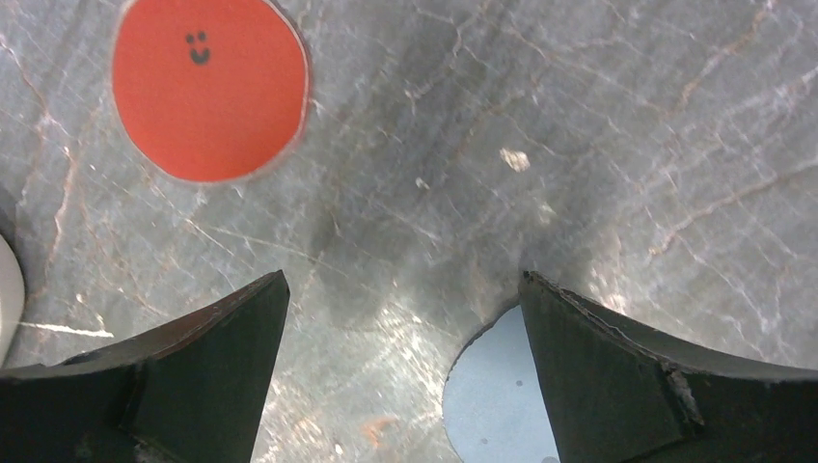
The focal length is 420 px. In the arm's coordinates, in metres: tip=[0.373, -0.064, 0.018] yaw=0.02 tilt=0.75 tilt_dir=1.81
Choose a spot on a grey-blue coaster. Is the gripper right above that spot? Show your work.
Grey-blue coaster: pixel (495, 417)
Where the gripper would land: (408, 271)
Gap right in the image ~ 0.035 m
Gap up in the image ~ -0.058 m
Image right, in the arm's axes = (cos(yaw), sin(yaw)) = (cos(0.02), sin(0.02)) = (1.000, 0.020)
Image up, in the arm's axes = (-sin(yaw), cos(yaw)) = (-0.020, 1.000)
Move = gap right * image right + gap up * image up = 0.035 * (1.000, 0.020) + (-0.058) * (-0.020, 1.000) = (0.036, -0.057) m
Target = tip + move = (0.373, -0.064) + (0.036, -0.057) = (0.409, -0.121) m
Length of the move = sqrt(0.036**2 + (-0.057)**2) = 0.067 m
Lined up (within 0.02 m)? 0.067 >= 0.02, so no
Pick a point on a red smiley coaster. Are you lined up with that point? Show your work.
Red smiley coaster: pixel (211, 81)
Where the gripper would land: (408, 271)
Gap right in the image ~ -0.078 m
Gap up in the image ~ 0.073 m
Image right, in the arm's axes = (cos(yaw), sin(yaw)) = (cos(0.02), sin(0.02)) = (1.000, 0.020)
Image up, in the arm's axes = (-sin(yaw), cos(yaw)) = (-0.020, 1.000)
Move = gap right * image right + gap up * image up = -0.078 * (1.000, 0.020) + 0.073 * (-0.020, 1.000) = (-0.079, 0.071) m
Target = tip + move = (0.373, -0.064) + (-0.079, 0.071) = (0.294, 0.007) m
Length of the move = sqrt((-0.079)**2 + 0.071**2) = 0.106 m
Lined up (within 0.02 m)? 0.106 >= 0.02, so no
